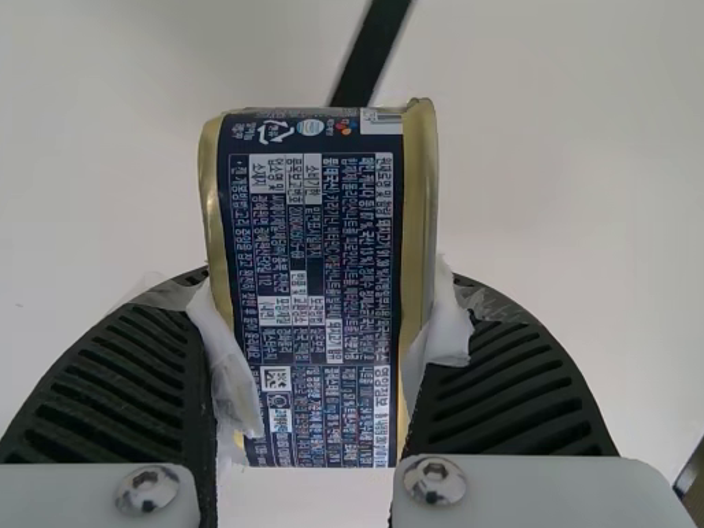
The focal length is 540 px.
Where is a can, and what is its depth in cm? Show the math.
Pixel: (322, 195)
Edges: (212, 291), (431, 281)
Apparent span = √((431 − 212)² + (291 − 281)²) = 219 px
True span ≈ 4.2 cm
Depth = focal length × true span ÷ apparent span = 540 × 4.2 ÷ 219 = 10.4 cm
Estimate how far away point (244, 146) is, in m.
0.095
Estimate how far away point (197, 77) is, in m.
0.237
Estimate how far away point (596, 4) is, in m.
0.266
